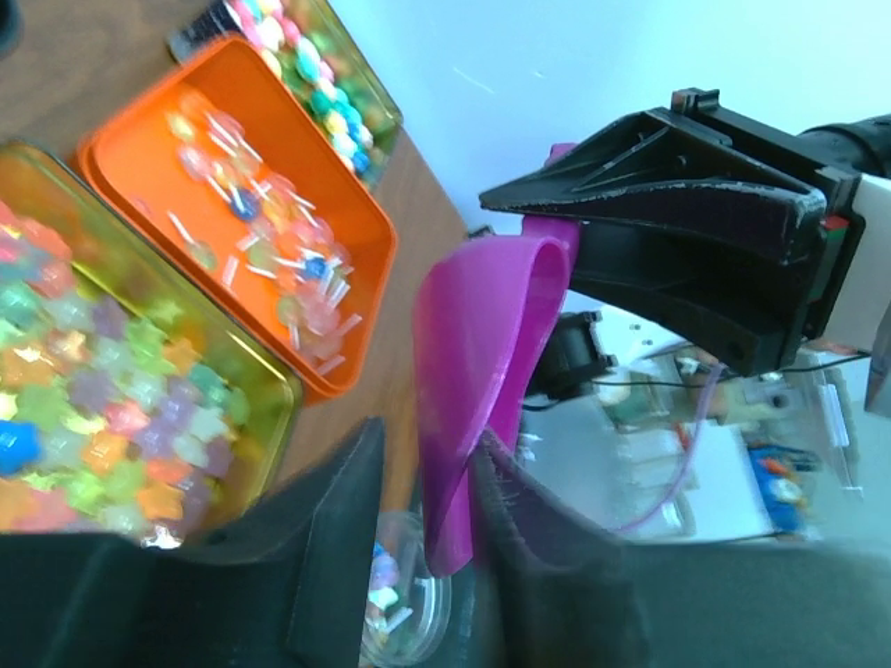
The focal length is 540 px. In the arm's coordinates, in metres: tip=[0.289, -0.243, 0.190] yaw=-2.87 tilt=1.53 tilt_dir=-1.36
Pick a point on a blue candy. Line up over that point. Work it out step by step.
Blue candy: at (20, 446)
Where the gripper would land: (91, 537)
Offset right in the picture ≈ -0.039 m
Offset up in the picture ≈ 0.025 m
Picture right, in the arm's axes = (cos(yaw), sin(yaw)) = (cos(-2.87), sin(-2.87)) = (-0.963, -0.268)
Picture up, in the arm's axes = (-sin(yaw), cos(yaw)) = (0.268, -0.963)
Move = offset right × picture right + offset up × picture up = -0.039 × (-0.963, -0.268) + 0.025 × (0.268, -0.963) = (0.044, -0.014) m
New position = tip + move = (0.289, -0.243) + (0.044, -0.014) = (0.333, -0.257) m
Distance to move = √(0.044² + (-0.014)²) = 0.046 m
Lined up before moving (within 0.02 m)? 0.046 ≥ 0.02, so no
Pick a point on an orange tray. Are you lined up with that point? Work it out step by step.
Orange tray: at (128, 160)
Where the gripper would land: (91, 537)
Offset right in the picture ≈ -0.056 m, after correcting for the viewing angle (in raw pixels, the point is right of the landing spot)
Offset up in the picture ≈ 0.201 m
Picture right, in the arm's axes = (cos(yaw), sin(yaw)) = (cos(-2.87), sin(-2.87)) = (-0.963, -0.268)
Picture up, in the arm's axes = (-sin(yaw), cos(yaw)) = (0.268, -0.963)
Move = offset right × picture right + offset up × picture up = -0.056 × (-0.963, -0.268) + 0.201 × (0.268, -0.963) = (0.108, -0.179) m
New position = tip + move = (0.289, -0.243) + (0.108, -0.179) = (0.397, -0.422) m
Distance to move = √(0.108² + (-0.179)²) = 0.209 m
Lined up (within 0.02 m)? 0.209 ≥ 0.02, so no
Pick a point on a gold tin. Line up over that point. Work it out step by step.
Gold tin: at (116, 263)
Where the gripper would land: (91, 537)
Offset right in the picture ≈ -0.043 m, after correcting for the viewing angle (in raw pixels, the point is right of the landing spot)
Offset up in the picture ≈ 0.114 m
Picture right, in the arm's axes = (cos(yaw), sin(yaw)) = (cos(-2.87), sin(-2.87)) = (-0.963, -0.268)
Picture up, in the arm's axes = (-sin(yaw), cos(yaw)) = (0.268, -0.963)
Move = offset right × picture right + offset up × picture up = -0.043 × (-0.963, -0.268) + 0.114 × (0.268, -0.963) = (0.072, -0.098) m
New position = tip + move = (0.289, -0.243) + (0.072, -0.098) = (0.361, -0.341) m
Distance to move = √(0.072² + (-0.098)²) = 0.122 m
Lined up before moving (within 0.02 m)? 0.122 ≥ 0.02, so no
